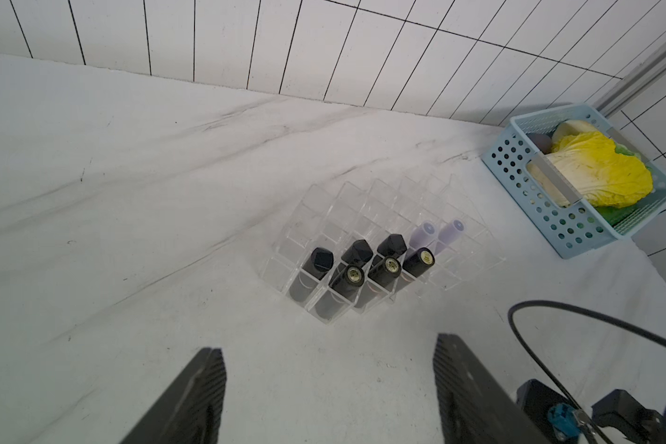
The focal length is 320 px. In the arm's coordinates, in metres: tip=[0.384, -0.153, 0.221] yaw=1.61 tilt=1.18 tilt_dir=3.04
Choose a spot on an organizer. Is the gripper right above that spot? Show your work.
Organizer: pixel (331, 220)
Where the gripper would land: (226, 418)
Offset right in the picture ~ 0.092 m
Offset up in the picture ~ 0.182 m
Picture right, in the arm's axes = (cos(yaw), sin(yaw)) = (cos(1.61), sin(1.61)) = (-0.039, 0.999)
Picture up, in the arm's axes = (-sin(yaw), cos(yaw)) = (-0.999, -0.039)
Move = offset right * picture right + offset up * picture up = 0.092 * (-0.039, 0.999) + 0.182 * (-0.999, -0.039) = (-0.185, 0.085) m
Goal = tip + move = (0.384, -0.153) + (-0.185, 0.085) = (0.199, -0.068) m
Distance to move = sqrt((-0.185)**2 + 0.085**2) = 0.204 m
Lined up (within 0.02 m)? 0.204 >= 0.02, so no
